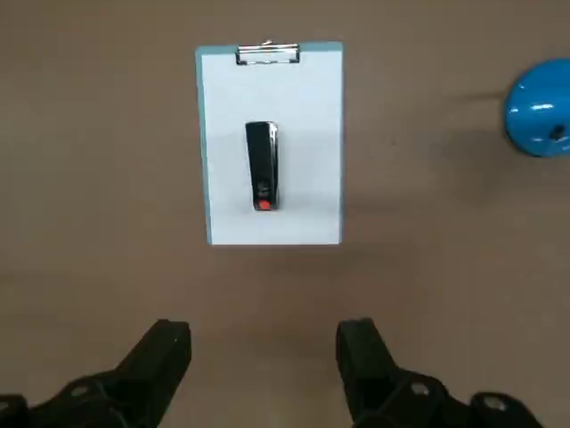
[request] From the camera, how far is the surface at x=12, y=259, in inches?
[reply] 23.5 in
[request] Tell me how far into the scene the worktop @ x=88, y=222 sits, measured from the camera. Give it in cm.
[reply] 57.7 cm
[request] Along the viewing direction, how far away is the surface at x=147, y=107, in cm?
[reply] 53.6 cm
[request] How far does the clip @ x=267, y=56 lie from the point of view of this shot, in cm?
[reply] 50.9 cm
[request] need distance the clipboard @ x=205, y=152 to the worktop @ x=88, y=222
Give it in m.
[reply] 0.236 m
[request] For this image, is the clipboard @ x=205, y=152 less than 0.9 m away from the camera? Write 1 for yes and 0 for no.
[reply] 1
